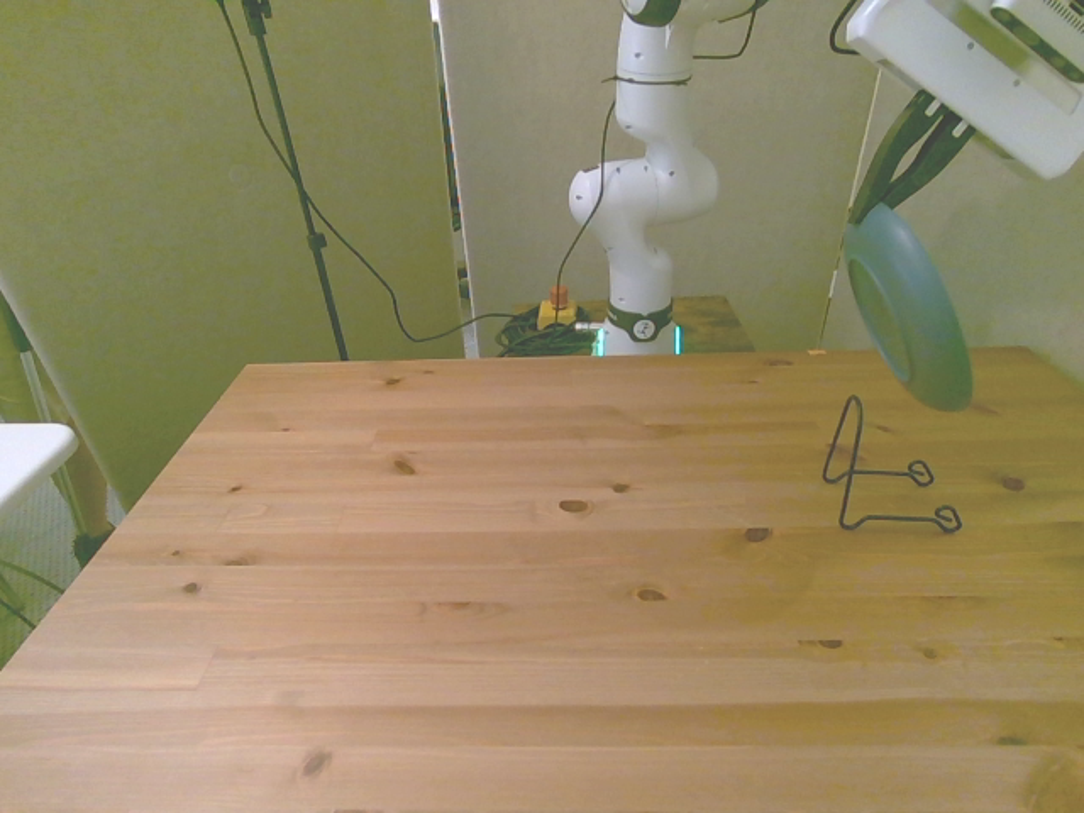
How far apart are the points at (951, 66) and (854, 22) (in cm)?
7.6
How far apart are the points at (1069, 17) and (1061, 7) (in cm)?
1.4
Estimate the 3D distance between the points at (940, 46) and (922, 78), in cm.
3.4
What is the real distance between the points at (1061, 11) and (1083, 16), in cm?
1.7
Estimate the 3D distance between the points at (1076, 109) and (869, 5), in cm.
17.0
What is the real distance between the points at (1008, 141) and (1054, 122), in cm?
3.4
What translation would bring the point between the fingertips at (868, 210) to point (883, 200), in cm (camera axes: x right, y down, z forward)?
0.9, -0.6, -0.7
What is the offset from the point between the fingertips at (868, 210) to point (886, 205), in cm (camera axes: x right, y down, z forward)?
0.8, 0.0, -1.3
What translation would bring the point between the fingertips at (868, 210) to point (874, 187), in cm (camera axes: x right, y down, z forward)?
-0.3, -1.3, -1.7
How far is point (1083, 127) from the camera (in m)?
0.483
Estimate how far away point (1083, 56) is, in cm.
46.7
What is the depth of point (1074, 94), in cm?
47.8
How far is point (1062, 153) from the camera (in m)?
0.490
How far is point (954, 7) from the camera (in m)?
0.464
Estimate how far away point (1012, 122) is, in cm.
48.6
